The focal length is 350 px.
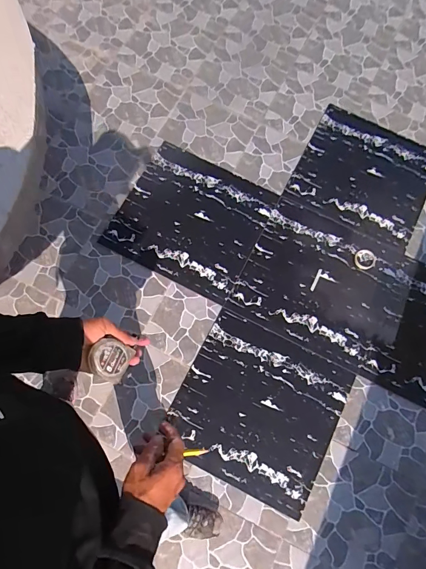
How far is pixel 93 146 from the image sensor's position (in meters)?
1.678

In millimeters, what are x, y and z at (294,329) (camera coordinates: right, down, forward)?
(321, 196, 1442)

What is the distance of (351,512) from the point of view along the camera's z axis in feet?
3.961

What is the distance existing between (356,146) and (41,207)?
56.79 inches

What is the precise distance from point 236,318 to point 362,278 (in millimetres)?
574

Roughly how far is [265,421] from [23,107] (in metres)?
1.180

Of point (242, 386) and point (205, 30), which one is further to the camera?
point (205, 30)

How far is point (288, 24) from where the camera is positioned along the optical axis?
76.75 inches

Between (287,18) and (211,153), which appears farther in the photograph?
(287,18)

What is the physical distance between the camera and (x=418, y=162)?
1.779 m

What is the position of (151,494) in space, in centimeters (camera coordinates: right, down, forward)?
(-7.6, 25.5, 39.2)

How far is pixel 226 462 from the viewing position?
1.219 meters

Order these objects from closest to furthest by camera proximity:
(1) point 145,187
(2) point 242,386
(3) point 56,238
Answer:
(2) point 242,386 → (3) point 56,238 → (1) point 145,187

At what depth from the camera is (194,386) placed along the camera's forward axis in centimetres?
131.9

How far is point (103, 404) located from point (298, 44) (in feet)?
6.264

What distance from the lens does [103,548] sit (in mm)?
351

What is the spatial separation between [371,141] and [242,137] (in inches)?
23.63

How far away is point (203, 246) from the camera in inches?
59.89

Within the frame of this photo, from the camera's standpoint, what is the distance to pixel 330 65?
1.930 m

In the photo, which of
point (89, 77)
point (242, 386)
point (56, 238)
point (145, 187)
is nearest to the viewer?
point (242, 386)

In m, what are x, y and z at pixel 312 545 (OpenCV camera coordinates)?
(0.350, 0.925, 1.154)

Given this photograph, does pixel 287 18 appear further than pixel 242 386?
Yes

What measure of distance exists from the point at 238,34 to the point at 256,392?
177.6 cm
